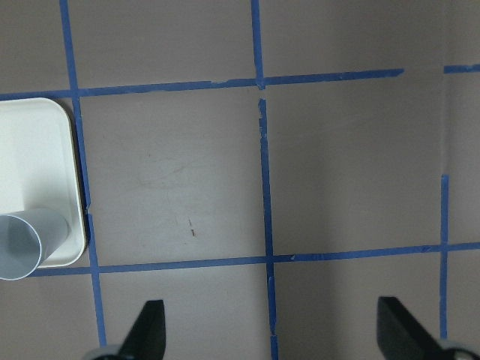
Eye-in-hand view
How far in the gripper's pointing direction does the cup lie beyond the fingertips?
around 0.286 m

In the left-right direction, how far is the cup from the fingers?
left by 0.300 m

